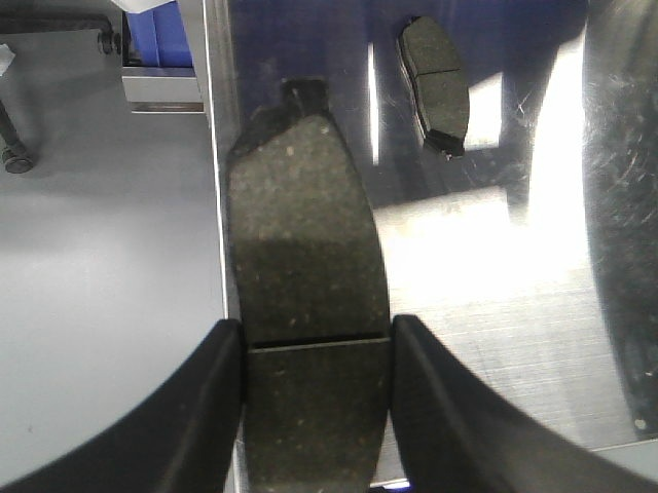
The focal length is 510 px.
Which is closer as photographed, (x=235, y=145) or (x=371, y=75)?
(x=235, y=145)

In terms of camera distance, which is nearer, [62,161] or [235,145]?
[235,145]

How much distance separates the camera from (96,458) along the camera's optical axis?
66mm

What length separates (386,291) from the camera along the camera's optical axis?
11.3cm

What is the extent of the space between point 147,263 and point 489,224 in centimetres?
93.7

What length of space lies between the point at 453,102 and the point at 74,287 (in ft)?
3.241

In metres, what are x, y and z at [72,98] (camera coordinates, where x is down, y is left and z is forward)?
(-0.313, 0.597, 1.251)

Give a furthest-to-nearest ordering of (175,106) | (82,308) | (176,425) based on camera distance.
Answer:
(82,308)
(175,106)
(176,425)

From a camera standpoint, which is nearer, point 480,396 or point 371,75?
point 480,396

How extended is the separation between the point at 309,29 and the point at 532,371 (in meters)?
0.271

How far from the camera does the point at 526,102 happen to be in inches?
14.16

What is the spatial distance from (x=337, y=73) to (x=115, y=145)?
996mm

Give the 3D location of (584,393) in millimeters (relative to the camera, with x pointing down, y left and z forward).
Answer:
(96, -152, 293)

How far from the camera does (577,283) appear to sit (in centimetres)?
31.6

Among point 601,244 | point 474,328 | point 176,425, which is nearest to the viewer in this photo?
point 176,425

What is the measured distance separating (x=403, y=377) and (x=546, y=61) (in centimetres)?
33.9

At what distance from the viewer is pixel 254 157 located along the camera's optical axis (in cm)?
11.1

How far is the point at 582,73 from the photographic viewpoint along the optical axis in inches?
14.57

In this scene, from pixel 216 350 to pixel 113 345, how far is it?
41.79 inches

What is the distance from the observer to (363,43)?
36.9cm

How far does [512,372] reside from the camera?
0.295 m

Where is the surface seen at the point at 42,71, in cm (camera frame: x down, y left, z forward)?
(-38.3, 67.8, 126.7)

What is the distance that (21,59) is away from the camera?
4.172 feet
